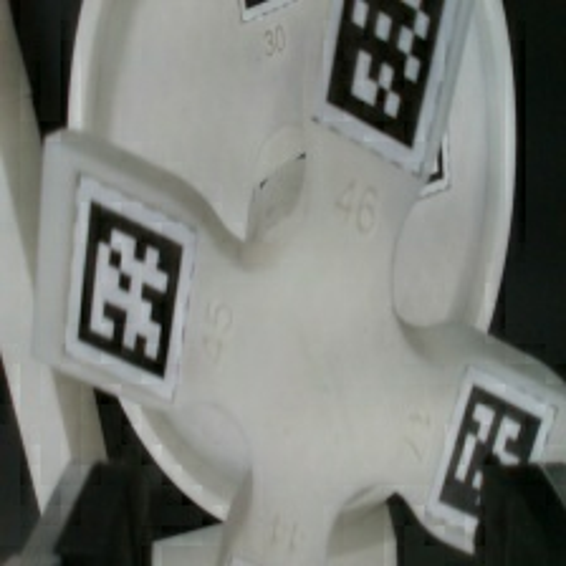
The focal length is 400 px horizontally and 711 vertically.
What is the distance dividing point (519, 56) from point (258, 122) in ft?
0.411

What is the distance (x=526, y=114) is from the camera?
196mm

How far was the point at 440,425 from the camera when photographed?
3.94 inches

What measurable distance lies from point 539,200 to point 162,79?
189 mm

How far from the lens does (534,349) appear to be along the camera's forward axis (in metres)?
0.221

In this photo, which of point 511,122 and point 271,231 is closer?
point 271,231

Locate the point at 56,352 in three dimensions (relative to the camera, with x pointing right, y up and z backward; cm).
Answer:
(-5.3, -1.0, -9.2)

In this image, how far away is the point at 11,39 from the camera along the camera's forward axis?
0.562 ft

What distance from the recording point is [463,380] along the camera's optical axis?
0.321 ft

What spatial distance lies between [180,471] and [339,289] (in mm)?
151

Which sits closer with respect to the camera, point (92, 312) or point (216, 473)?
point (92, 312)

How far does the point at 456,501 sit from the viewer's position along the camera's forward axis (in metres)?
0.105

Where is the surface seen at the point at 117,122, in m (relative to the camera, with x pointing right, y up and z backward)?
(-0.078, 0.041, -0.185)

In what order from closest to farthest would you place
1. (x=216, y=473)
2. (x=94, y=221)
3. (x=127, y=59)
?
(x=94, y=221)
(x=127, y=59)
(x=216, y=473)

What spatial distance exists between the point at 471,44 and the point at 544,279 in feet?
0.286

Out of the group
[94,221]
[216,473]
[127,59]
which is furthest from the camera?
[216,473]

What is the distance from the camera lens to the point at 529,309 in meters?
0.216

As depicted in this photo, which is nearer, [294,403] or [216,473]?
[294,403]

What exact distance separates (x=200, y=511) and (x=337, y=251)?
17.1cm

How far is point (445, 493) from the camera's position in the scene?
0.104m

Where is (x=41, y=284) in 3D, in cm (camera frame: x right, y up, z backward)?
(-5.4, -0.1, -8.9)

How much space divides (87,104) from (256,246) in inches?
4.70

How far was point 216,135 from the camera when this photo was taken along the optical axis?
189mm
